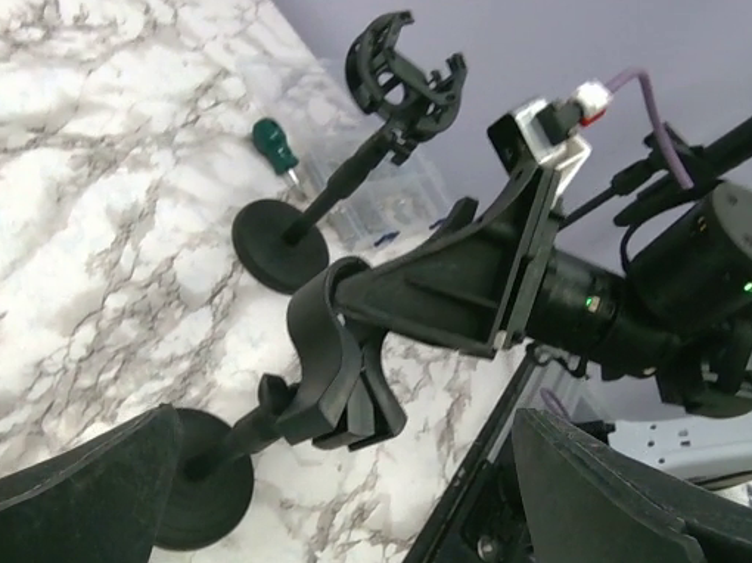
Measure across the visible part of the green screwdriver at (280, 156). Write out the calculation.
Physical size ≈ 8.1 cm
Opposite edges: (257, 121), (300, 185)
Size in the image = √((300 − 257)² + (185 − 121)²) = 77 px
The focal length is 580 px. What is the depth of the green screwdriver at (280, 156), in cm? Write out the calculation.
Distance = focal length × physical size ÷ size in the image = 580 × 8.1 ÷ 77 = 61.0 cm
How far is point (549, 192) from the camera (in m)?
0.28
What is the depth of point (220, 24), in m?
0.69
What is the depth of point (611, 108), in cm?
68.9
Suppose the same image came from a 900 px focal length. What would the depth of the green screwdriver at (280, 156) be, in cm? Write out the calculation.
Distance = focal length × physical size ÷ size in the image = 900 × 8.1 ÷ 77 = 94.7 cm
